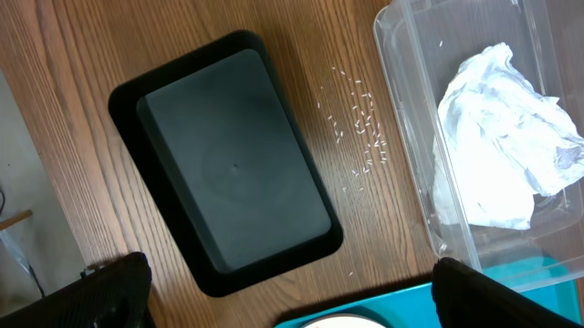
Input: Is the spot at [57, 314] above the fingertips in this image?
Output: no
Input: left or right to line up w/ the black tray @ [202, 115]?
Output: left
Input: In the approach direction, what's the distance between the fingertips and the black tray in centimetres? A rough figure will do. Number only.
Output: 28
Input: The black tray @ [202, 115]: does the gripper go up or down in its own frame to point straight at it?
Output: down
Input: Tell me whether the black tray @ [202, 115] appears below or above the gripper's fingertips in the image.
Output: above
